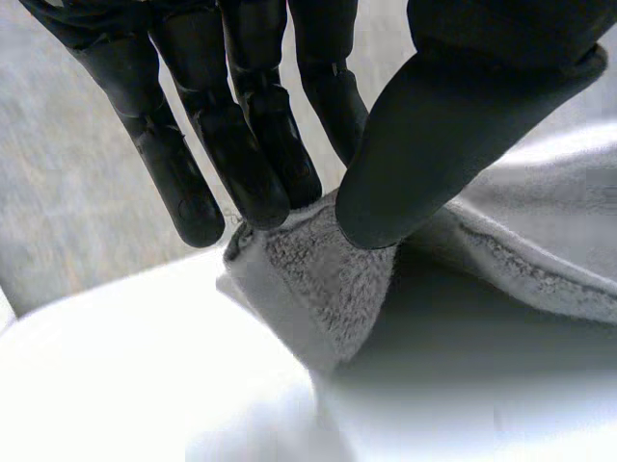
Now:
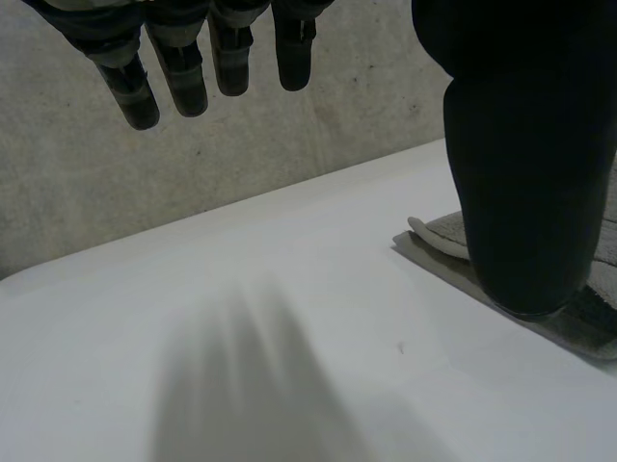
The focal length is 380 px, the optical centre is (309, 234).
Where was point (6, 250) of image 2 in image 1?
[27, 286]
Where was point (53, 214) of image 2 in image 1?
[76, 248]
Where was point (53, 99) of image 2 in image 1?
[80, 133]
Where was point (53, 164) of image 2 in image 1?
[78, 198]
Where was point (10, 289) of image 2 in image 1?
[33, 329]
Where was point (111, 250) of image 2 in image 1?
[135, 286]
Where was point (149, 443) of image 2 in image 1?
out of view
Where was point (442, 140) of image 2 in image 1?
hidden
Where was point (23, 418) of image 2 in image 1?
out of view
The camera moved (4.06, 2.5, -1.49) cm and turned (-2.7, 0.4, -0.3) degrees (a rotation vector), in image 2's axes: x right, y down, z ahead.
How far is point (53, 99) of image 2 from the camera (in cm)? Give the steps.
In image 1: (80, 133)
Lens distortion: small
Without the rotation = (80, 133) rotated by (2.7, -0.4, 0.3) degrees = (74, 112)
Shift in x = 74 - 53 = 21 px
Pixels from centre = 74 - 309 = -235 px
Depth = (focal length · move right - pixels from centre · move ahead) / shift = (380 · 4.06 - (-235) · (-1.49)) / 21 = (1542.8 - 350.15) / 21 = 1192.65 / 21 = 56.8 cm
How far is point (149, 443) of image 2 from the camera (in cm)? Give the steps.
In image 1: out of view, so can't triangulate
Depth ≈ 18.5 cm
